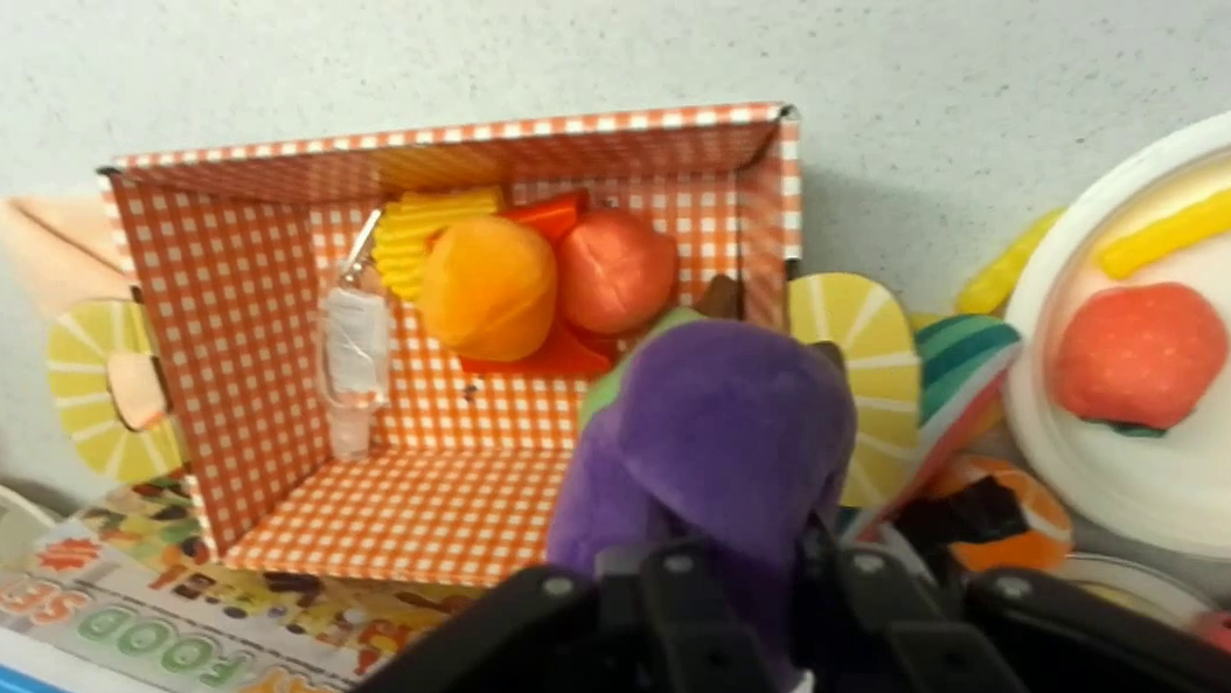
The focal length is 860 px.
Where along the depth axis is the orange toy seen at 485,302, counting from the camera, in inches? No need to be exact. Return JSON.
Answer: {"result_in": 12}
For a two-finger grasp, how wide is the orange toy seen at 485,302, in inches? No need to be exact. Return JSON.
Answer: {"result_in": 2}
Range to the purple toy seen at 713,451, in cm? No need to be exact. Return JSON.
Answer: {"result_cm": 15}
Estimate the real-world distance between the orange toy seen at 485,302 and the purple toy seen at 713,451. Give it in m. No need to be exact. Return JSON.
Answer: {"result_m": 0.18}
